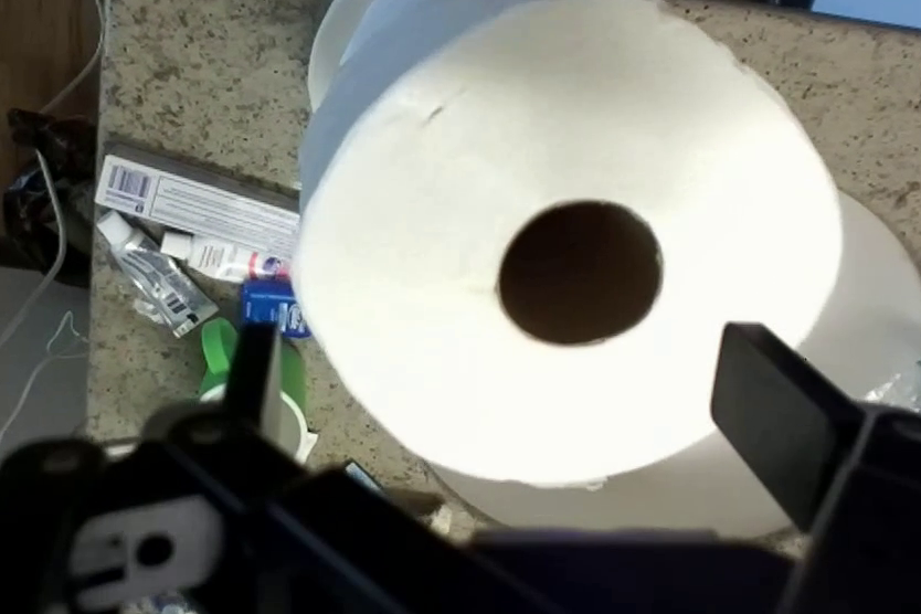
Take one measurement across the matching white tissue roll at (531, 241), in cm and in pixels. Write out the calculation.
Real span ≈ 12.3 cm
Edge pixels: (368, 408), (724, 47)
Span in pixels = √((724 - 368)² + (408 - 47)²) = 507 px
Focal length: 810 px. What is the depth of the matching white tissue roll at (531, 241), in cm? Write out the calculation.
Depth = focal length × real span / span in pixels = 810 × 12.3 / 507 = 19.7 cm
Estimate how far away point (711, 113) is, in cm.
19.0
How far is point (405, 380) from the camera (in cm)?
21.4
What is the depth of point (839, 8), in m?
1.18
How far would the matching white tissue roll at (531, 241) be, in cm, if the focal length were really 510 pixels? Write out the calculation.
Depth = focal length × real span / span in pixels = 510 × 12.3 / 507 = 12.4 cm
